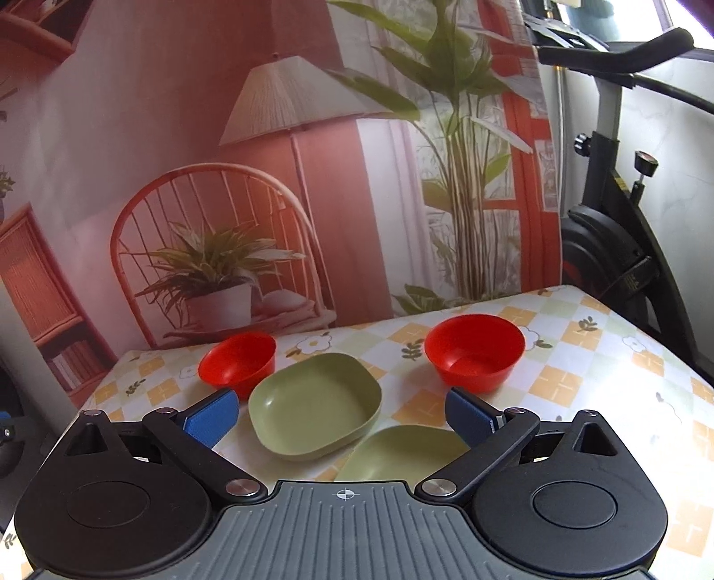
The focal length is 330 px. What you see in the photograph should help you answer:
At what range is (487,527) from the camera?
0.044m

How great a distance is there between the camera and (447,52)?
0.438 metres

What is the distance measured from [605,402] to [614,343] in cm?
11.8

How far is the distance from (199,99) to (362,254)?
414 millimetres

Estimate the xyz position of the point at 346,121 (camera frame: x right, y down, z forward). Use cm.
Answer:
(0.7, -31.7, 49.3)

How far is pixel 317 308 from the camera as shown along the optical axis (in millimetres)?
678

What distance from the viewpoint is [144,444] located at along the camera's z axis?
77 mm

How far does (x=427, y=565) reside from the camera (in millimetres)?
38

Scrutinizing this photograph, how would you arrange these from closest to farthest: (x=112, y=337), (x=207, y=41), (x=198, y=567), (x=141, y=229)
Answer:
(x=198, y=567), (x=207, y=41), (x=141, y=229), (x=112, y=337)

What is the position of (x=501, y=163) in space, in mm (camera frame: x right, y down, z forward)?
(304, -282, 540)

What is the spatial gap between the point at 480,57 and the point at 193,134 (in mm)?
531

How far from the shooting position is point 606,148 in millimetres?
466

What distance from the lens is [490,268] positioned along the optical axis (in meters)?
0.638

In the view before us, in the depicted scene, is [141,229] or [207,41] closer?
[207,41]

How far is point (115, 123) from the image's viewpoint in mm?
419

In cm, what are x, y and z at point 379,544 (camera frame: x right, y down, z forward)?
(0.6, 3.7, 4.3)

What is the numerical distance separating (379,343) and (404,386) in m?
0.106

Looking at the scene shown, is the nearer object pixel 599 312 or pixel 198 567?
pixel 198 567

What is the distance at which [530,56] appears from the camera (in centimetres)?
43.1

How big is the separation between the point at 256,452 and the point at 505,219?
23.44 inches

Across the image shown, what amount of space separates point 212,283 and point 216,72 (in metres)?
0.400

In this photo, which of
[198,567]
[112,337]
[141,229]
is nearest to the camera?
[198,567]

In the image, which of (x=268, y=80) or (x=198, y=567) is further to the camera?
(x=268, y=80)
